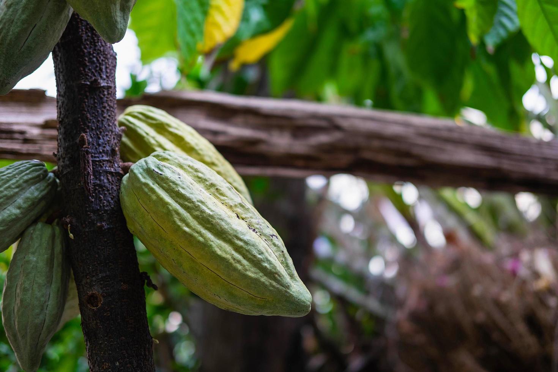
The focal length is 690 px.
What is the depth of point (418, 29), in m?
0.948
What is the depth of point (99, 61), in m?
0.592
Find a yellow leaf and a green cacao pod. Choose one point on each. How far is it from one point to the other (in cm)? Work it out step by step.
Yellow leaf: pixel (259, 46), depth ≈ 104.5 cm
Green cacao pod: pixel (211, 236), depth ≈ 53.3 cm
Offset in the image plane ≈ 25.3 cm
Depth offset = 104.5 - 53.3 = 51.2 cm
Total distance = sqrt(offset in the image plane^2 + depth offset^2) = sqrt(25.3^2 + 51.2^2) = 57.1 cm
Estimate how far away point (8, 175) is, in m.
0.561
